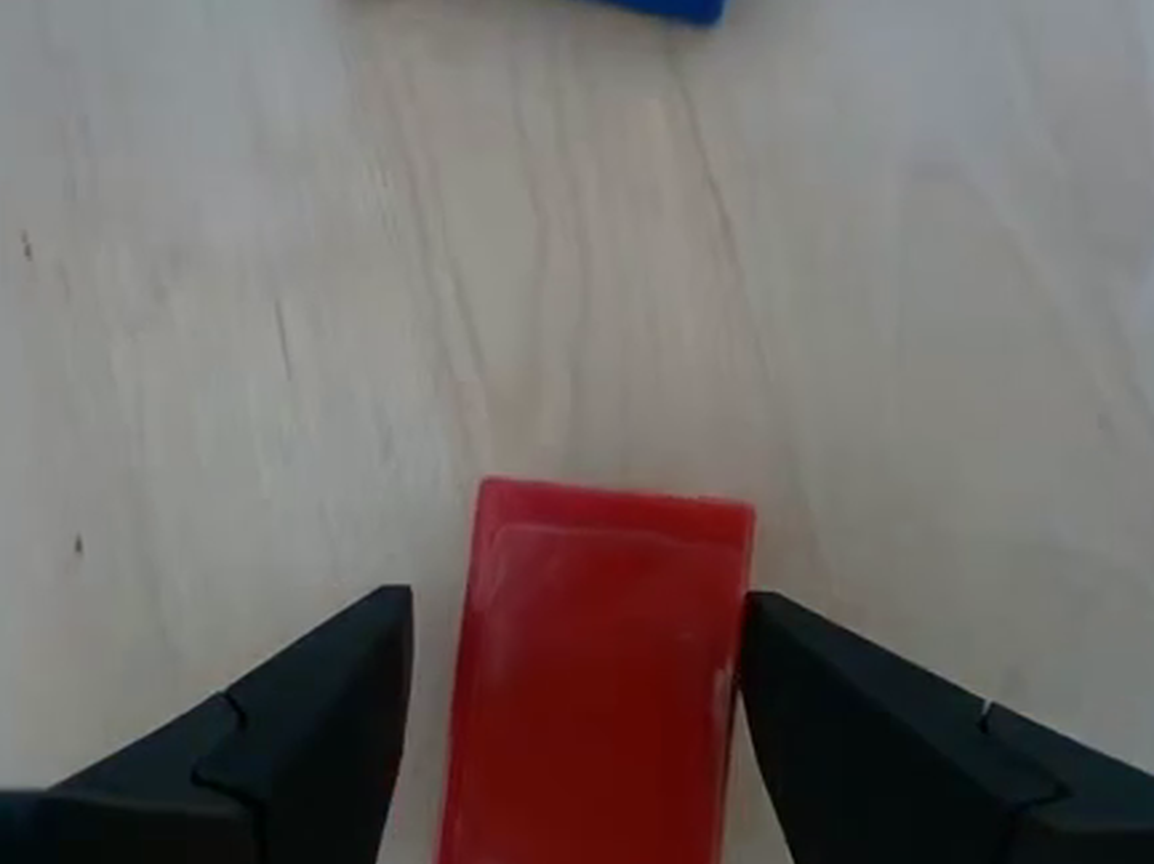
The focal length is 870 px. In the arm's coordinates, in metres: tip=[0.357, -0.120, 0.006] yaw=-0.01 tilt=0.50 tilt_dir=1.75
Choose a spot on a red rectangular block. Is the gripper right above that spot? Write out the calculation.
Red rectangular block: at (606, 577)
Where the gripper would land: (572, 626)
Error right in the image ≈ 0.004 m
Error up in the image ≈ 0.006 m
Image right, in the arm's axes = (cos(yaw), sin(yaw)) = (cos(-0.01), sin(-0.01)) = (1.000, -0.010)
Image up, in the arm's axes = (-sin(yaw), cos(yaw)) = (0.010, 1.000)
Move = error right * image right + error up * image up = 0.004 * (1.000, -0.010) + 0.006 * (0.010, 1.000) = (0.004, 0.006) m
Target = tip + move = (0.357, -0.120) + (0.004, 0.006) = (0.361, -0.114) m
Distance to move = sqrt(0.004^2 + 0.006^2) = 0.007 m
Lined up (within 0.02 m)? 0.007 < 0.02, so yes
